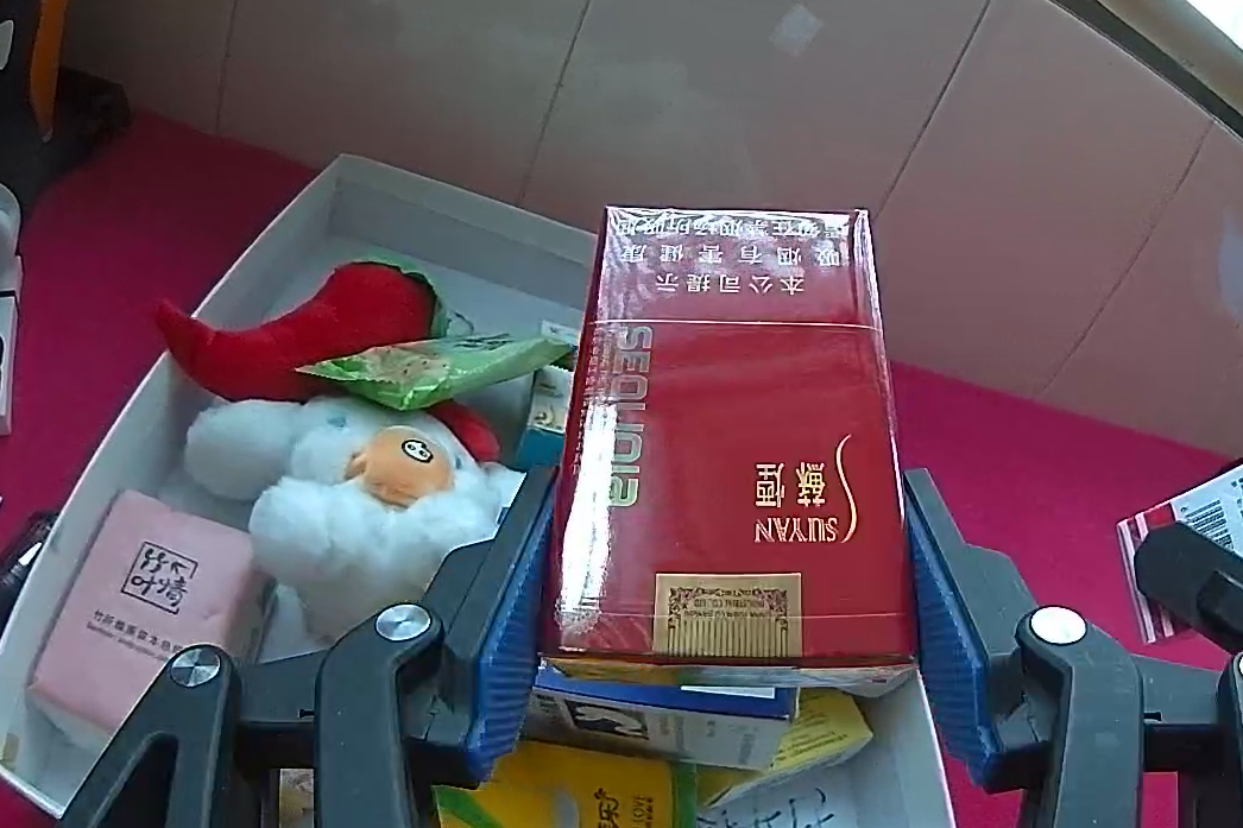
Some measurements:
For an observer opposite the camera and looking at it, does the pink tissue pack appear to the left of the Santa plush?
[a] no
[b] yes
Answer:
[a]
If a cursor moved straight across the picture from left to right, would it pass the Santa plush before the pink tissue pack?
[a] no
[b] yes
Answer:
[a]
